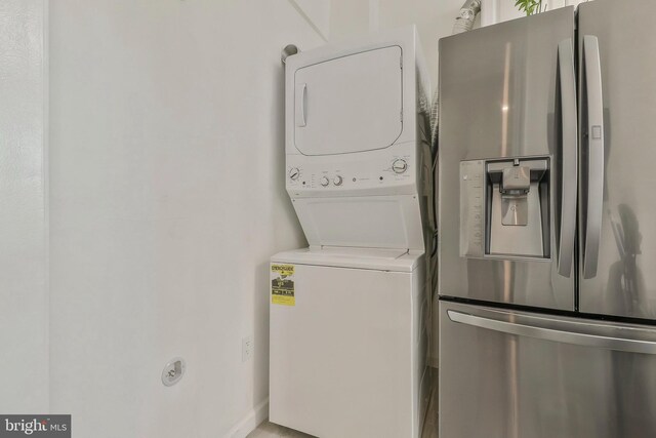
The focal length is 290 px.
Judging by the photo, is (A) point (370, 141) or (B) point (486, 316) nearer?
(B) point (486, 316)

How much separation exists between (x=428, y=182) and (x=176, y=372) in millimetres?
1446

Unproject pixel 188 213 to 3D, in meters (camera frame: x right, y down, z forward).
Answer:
(-0.52, -0.02, 1.10)

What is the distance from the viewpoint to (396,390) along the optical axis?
1.17 m

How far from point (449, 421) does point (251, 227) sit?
44.9 inches

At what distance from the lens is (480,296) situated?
1060 millimetres

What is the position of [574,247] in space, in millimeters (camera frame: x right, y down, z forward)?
(782, 91, 932)

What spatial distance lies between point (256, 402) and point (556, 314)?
1.35 metres

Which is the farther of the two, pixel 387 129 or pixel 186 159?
pixel 387 129

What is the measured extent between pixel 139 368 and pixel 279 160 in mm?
1123

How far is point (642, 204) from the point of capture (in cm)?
86

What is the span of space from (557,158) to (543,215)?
0.19 metres

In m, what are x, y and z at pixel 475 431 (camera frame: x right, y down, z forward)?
(0.53, 0.77, 1.07)

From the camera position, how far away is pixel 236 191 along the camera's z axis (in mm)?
1319

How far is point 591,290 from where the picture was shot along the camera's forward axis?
3.00 ft

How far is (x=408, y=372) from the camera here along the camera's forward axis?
1154 millimetres

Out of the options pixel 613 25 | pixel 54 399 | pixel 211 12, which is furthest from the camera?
pixel 211 12

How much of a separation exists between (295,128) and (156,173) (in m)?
0.75

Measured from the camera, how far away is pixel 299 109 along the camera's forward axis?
1.51 m

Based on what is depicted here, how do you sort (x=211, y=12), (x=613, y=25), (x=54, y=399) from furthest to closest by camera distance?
(x=211, y=12), (x=613, y=25), (x=54, y=399)

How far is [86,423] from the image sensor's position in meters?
0.81

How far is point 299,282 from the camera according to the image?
53.4 inches

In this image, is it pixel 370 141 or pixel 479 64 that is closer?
pixel 479 64
